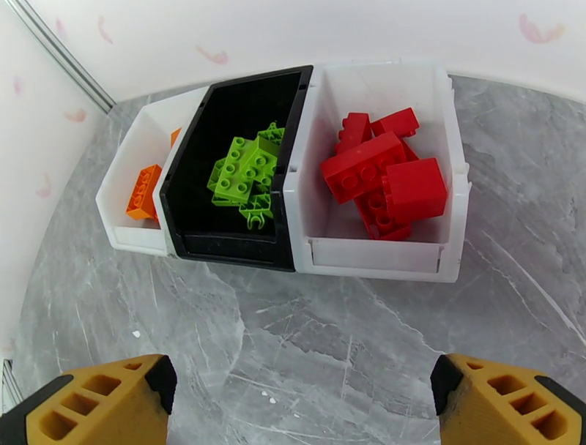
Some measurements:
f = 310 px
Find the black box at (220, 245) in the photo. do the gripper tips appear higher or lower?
Lower
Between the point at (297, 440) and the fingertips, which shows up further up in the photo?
The fingertips
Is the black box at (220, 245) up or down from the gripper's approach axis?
Down
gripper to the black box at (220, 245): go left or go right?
left
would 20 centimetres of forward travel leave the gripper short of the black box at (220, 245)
No
